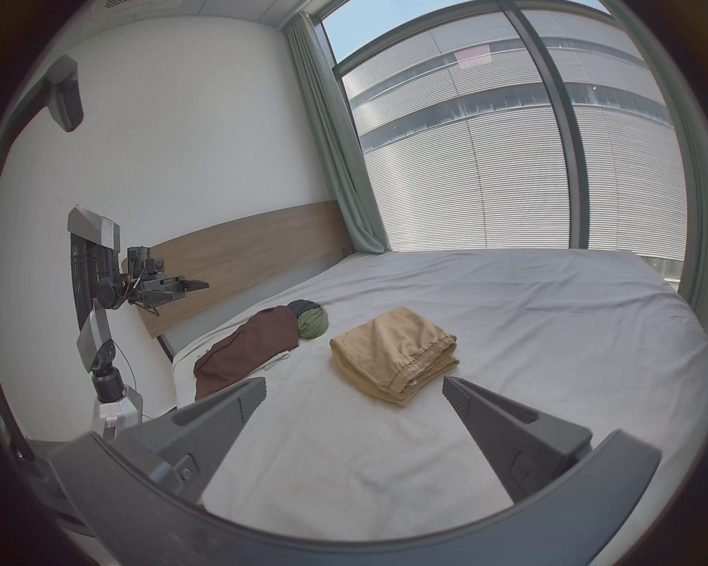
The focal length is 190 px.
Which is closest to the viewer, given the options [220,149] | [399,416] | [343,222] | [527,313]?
[399,416]

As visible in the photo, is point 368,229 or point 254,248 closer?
point 254,248

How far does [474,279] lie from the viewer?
0.681 m

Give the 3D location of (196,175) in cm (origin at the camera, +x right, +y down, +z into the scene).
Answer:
(-85.1, -58.6, 77.2)

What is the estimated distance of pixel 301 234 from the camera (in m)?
1.271

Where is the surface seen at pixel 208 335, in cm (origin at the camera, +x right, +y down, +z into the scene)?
(-66.7, 23.8, 74.2)

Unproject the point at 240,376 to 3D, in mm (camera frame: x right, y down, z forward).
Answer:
(-319, 262, 463)

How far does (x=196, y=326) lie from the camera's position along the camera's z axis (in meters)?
0.798

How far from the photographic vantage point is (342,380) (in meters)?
0.404

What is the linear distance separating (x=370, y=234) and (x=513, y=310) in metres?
1.136

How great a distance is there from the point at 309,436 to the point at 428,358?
26.7cm

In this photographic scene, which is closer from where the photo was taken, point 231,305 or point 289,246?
point 231,305

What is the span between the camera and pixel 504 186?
0.874m

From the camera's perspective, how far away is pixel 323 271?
1306 mm

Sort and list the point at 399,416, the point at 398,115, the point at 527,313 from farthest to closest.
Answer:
1. the point at 398,115
2. the point at 527,313
3. the point at 399,416

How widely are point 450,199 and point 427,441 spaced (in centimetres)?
127.5

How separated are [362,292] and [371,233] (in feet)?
2.490

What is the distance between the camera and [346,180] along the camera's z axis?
1.315 meters

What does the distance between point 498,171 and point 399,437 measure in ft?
4.432

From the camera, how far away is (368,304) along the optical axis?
28.13 inches

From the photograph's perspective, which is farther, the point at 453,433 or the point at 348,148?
the point at 348,148

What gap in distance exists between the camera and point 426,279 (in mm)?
796

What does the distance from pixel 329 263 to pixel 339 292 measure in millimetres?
620
